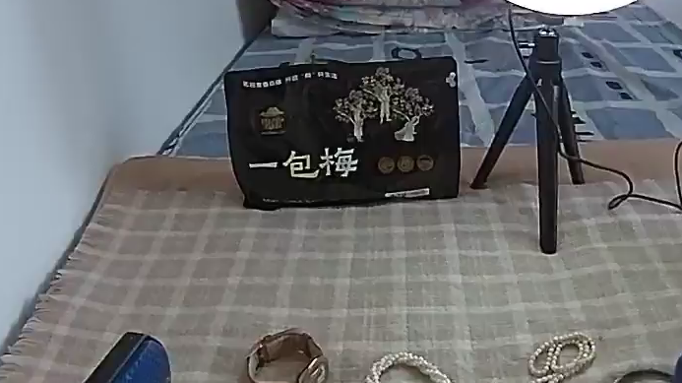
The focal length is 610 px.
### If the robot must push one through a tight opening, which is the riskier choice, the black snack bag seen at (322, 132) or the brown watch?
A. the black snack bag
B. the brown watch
A.

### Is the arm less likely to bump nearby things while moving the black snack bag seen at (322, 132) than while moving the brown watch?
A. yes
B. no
B.

